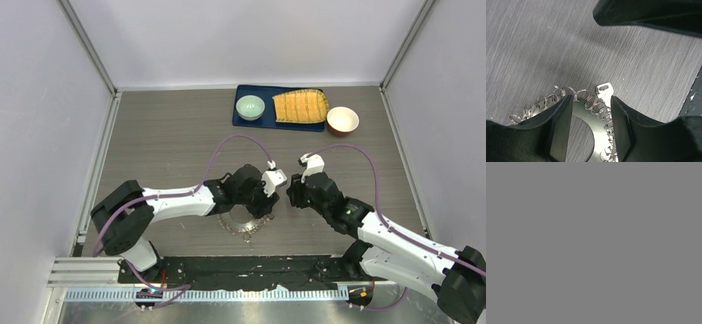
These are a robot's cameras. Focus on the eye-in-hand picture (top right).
Is the small silver key at pixel (604, 90) less than 2.8 centimeters from the gripper's fingertips? nope
